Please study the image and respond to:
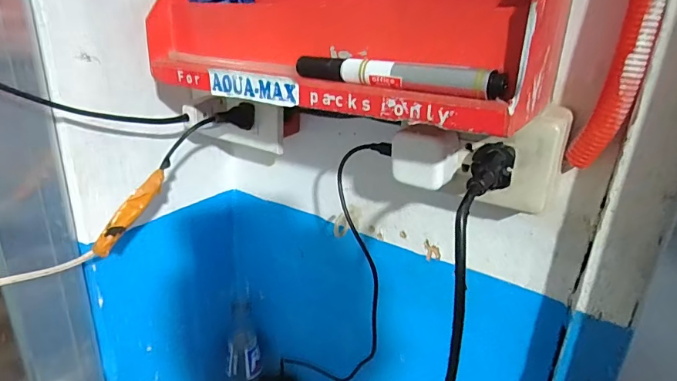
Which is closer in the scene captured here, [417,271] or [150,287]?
[417,271]

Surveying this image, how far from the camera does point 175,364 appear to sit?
563mm

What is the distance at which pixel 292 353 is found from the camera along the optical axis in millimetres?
587

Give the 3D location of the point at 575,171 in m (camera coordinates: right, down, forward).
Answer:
(0.182, -0.014, 0.330)

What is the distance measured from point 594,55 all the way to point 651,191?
0.100 meters

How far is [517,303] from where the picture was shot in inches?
15.74

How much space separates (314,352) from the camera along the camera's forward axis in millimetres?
568

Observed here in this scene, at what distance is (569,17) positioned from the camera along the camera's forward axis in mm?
309

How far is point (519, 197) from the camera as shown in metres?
0.321

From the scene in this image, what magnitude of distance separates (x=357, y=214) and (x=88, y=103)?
0.276 meters

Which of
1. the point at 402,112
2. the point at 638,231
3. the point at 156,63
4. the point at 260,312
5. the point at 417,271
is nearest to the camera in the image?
the point at 402,112

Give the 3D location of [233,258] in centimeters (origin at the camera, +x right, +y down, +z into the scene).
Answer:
(-14.5, 9.4, 59.4)

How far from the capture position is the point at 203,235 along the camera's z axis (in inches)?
21.33

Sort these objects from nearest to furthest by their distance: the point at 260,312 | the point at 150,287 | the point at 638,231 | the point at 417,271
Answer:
1. the point at 638,231
2. the point at 417,271
3. the point at 150,287
4. the point at 260,312

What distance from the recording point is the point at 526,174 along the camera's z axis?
314mm

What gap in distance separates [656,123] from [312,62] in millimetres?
227

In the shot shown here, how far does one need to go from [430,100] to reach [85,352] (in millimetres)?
451

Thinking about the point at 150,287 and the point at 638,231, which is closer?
the point at 638,231

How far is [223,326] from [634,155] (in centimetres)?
53.5

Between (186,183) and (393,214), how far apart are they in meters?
0.243

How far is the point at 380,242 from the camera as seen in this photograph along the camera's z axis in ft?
1.514

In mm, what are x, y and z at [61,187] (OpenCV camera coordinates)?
(-258, -3, 400)

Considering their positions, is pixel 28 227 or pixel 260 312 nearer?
pixel 28 227
